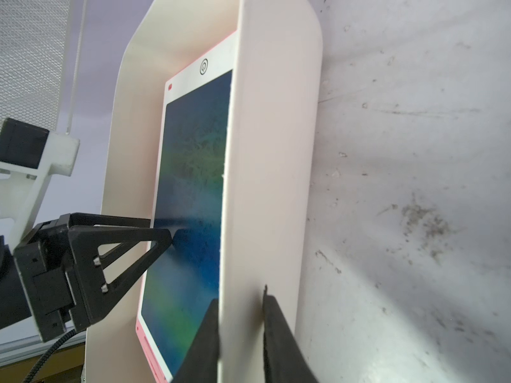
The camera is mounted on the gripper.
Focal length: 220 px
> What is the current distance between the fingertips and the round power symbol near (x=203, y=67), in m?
0.17 m.
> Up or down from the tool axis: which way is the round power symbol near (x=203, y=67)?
Up.
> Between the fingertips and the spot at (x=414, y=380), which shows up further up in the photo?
The fingertips.
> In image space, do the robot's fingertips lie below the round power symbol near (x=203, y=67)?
Yes.
